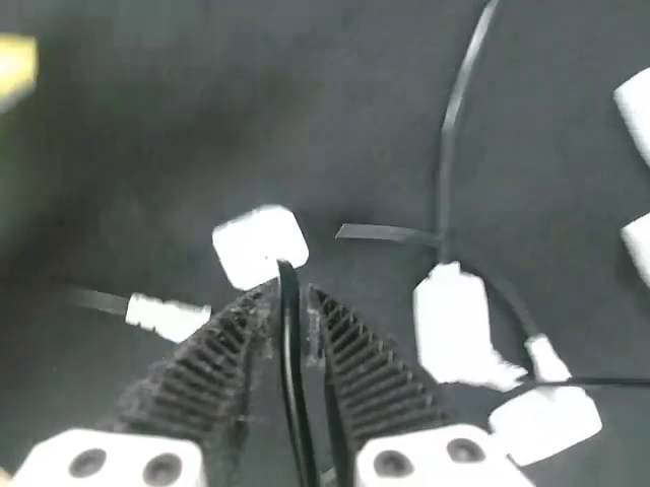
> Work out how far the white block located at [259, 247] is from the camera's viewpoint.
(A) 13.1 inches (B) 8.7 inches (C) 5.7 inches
(B) 8.7 inches
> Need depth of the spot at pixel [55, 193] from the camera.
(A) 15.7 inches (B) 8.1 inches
(B) 8.1 inches
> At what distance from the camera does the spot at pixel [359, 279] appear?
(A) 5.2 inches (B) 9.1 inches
(B) 9.1 inches
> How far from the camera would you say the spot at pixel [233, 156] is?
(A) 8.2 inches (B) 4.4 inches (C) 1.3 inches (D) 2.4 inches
(A) 8.2 inches
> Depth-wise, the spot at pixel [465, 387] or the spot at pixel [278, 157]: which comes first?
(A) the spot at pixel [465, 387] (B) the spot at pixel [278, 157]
(B) the spot at pixel [278, 157]
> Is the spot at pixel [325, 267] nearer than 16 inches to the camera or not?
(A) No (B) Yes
(B) Yes
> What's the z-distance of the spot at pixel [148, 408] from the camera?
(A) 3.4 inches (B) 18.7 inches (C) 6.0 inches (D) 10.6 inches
(A) 3.4 inches
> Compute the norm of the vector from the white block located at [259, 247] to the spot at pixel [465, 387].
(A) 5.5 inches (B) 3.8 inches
(A) 5.5 inches
